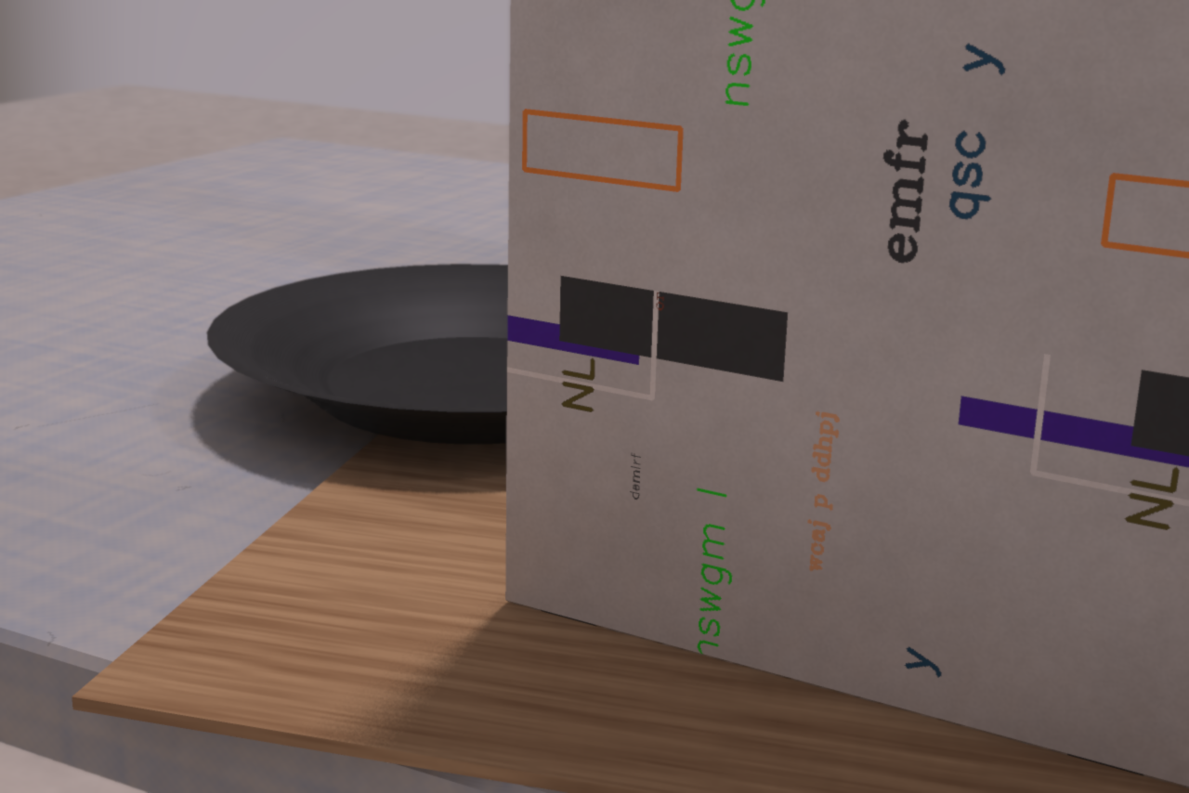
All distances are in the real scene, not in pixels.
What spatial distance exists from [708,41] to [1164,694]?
13.5cm

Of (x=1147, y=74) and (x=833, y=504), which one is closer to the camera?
(x=1147, y=74)

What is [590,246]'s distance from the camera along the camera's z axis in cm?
29.9

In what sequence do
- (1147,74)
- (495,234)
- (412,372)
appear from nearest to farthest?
1. (1147,74)
2. (412,372)
3. (495,234)

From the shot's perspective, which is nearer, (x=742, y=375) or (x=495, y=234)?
(x=742, y=375)

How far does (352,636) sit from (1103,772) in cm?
14.3

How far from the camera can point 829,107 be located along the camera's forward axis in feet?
0.882

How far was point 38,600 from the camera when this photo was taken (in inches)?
13.15

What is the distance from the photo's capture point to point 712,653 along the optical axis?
0.310 metres

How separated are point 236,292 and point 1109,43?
388 mm

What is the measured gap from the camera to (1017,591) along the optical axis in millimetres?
276

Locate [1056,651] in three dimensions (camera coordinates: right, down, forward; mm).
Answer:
(80, 44, 275)

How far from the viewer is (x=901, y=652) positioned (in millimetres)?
290

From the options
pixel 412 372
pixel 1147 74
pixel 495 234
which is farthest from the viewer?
pixel 495 234

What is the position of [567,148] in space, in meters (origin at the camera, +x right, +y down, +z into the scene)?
(-0.005, -0.046, 0.296)

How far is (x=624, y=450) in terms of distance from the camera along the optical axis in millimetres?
307

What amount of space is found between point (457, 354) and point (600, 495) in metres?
0.179

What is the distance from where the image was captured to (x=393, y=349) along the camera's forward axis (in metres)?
0.487

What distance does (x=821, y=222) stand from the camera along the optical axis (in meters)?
0.275

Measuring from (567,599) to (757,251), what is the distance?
8.6 cm

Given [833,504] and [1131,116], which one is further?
[833,504]

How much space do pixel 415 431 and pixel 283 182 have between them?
1.243 ft

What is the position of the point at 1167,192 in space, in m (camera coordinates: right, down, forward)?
(0.088, -0.031, 0.246)
